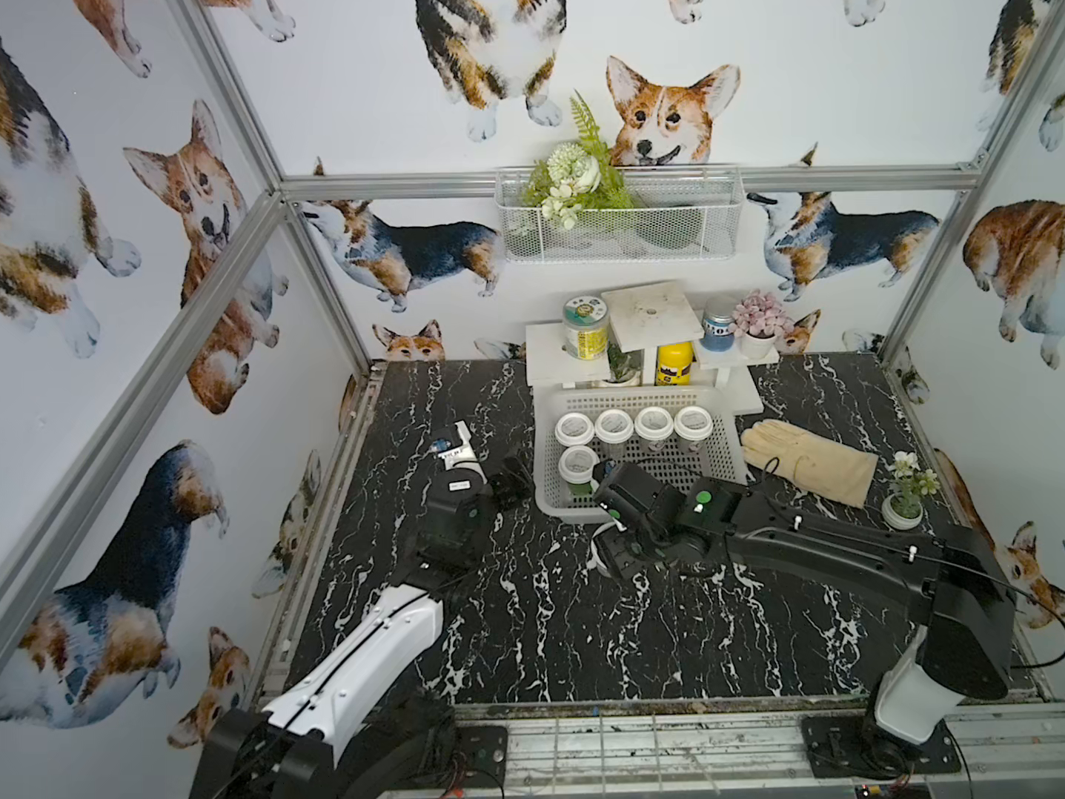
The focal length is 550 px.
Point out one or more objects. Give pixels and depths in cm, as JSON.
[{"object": "white plastic perforated basket", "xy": [722, 459], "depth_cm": 98.7}, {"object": "yellow jar on shelf", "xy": [674, 363], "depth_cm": 109.9}, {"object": "small green plant under shelf", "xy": [622, 365], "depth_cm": 112.4}, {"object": "beige work glove", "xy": [795, 451], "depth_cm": 107.7}]
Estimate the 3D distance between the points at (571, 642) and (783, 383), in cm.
69.7
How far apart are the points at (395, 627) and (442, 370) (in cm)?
77.0
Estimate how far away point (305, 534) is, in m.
1.030
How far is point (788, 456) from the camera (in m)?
1.063
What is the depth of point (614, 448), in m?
1.032
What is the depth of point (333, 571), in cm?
93.2
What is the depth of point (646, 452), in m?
1.069
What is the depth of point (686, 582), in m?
0.916
